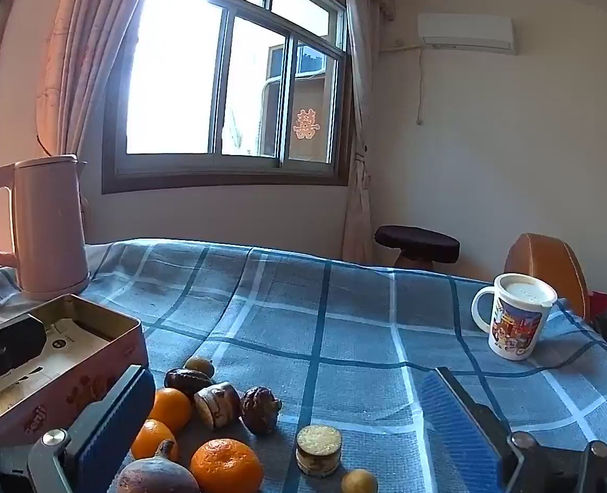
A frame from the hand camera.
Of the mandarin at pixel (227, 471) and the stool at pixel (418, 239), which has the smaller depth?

mandarin

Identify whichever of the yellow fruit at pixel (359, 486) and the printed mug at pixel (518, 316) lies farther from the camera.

printed mug

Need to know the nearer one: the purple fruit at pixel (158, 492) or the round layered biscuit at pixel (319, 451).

purple fruit

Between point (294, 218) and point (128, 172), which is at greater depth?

point (294, 218)

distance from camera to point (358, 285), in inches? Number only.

19.0

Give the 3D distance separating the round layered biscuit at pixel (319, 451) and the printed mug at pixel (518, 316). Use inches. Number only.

12.2

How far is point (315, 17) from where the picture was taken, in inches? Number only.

80.2

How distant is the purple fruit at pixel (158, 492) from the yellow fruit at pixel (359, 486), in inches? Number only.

4.9

